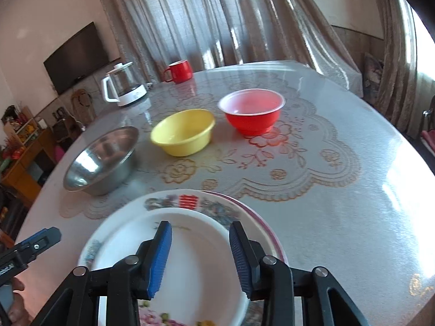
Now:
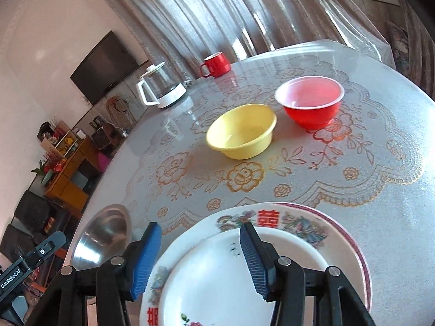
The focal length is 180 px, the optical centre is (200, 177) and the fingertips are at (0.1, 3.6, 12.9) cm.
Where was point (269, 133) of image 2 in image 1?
[205, 134]
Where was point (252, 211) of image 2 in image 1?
[174, 195]
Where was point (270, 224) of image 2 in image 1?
[190, 207]
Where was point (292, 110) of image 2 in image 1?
[231, 116]
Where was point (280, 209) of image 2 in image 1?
[199, 194]
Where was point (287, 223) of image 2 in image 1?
[204, 206]
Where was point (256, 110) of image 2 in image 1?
[199, 114]
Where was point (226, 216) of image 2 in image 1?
[152, 199]
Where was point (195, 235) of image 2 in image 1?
[124, 214]
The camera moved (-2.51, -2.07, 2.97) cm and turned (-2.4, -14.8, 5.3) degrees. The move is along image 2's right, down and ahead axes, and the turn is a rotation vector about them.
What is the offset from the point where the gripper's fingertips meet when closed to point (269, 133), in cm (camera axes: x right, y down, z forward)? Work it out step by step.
Match in image 1: (205, 134)
Lens distortion: too large to triangulate
Depth: about 22.6 cm
Right of the camera: about 9.5 cm
Down from the camera: about -6.0 cm
Offset = (right, down, depth) - fingertips = (9.5, -6.0, 22.6) - (0.1, 3.6, 12.9) = (9.4, -9.6, 9.7) cm
Between the fingers? no
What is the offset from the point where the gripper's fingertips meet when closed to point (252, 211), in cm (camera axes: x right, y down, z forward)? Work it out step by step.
Match in image 1: (174, 195)
Lens distortion: too large to triangulate
Depth: about 16.3 cm
Right of the camera: about 4.9 cm
Down from the camera: about 3.2 cm
Offset = (right, down, depth) - fingertips = (4.9, 3.2, 16.3) - (0.1, 3.6, 12.9) = (4.8, -0.4, 3.4) cm
Between the fingers? no
